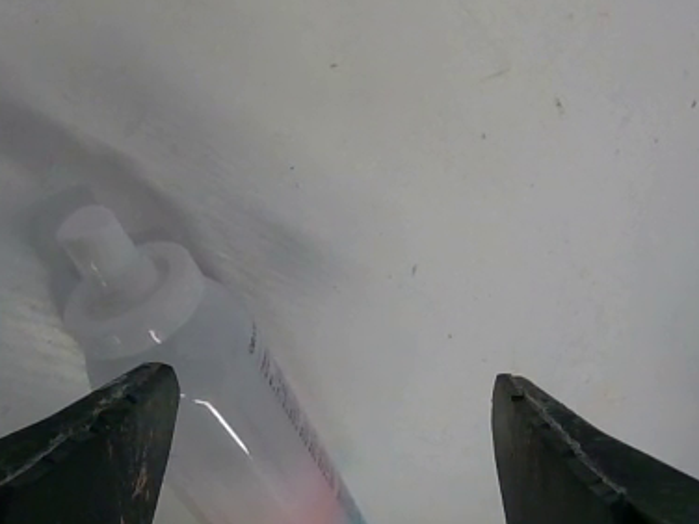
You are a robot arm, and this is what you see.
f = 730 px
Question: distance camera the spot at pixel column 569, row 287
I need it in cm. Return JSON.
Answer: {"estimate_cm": 30.7}

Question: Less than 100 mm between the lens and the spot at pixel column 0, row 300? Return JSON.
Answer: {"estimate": false}

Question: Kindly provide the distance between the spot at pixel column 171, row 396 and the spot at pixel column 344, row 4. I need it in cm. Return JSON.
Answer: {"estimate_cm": 11.5}

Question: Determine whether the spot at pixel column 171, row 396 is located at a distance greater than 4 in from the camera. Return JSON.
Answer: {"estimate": true}

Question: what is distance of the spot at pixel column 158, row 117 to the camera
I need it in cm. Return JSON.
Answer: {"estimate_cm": 18.7}

